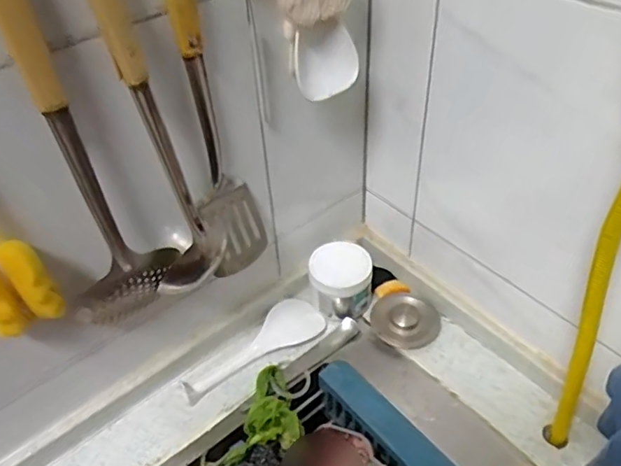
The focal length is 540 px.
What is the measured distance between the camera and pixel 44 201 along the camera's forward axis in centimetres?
57.4

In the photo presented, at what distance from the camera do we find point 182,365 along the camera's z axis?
0.648 meters

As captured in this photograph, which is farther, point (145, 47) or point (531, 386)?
point (531, 386)

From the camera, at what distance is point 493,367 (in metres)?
0.644

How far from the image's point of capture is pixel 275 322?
0.690 metres

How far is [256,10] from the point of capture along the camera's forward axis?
47.6 centimetres

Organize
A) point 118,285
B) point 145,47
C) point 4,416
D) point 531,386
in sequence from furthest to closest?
point 531,386, point 4,416, point 118,285, point 145,47

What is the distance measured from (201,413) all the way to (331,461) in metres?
0.159

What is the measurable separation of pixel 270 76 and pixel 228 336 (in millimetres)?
328

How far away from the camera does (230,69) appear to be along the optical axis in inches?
19.26

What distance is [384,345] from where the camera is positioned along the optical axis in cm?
67.4

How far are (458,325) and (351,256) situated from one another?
161 millimetres

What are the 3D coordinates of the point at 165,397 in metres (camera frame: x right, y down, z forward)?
(-0.169, 0.191, 0.630)

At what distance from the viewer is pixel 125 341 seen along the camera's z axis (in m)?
0.593

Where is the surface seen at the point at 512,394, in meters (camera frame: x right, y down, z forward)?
(0.228, 0.181, 0.616)

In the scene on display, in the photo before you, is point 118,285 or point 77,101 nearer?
point 77,101

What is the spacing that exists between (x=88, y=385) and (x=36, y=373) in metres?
0.072

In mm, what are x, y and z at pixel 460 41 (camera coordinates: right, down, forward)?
(145, -184, 526)

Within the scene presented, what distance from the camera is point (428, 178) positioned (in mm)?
634

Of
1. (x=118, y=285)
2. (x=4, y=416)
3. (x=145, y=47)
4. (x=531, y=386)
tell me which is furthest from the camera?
(x=531, y=386)

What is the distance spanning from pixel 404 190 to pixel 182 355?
334 mm

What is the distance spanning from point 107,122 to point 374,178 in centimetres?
37.0

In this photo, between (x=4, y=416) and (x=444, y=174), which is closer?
(x=4, y=416)
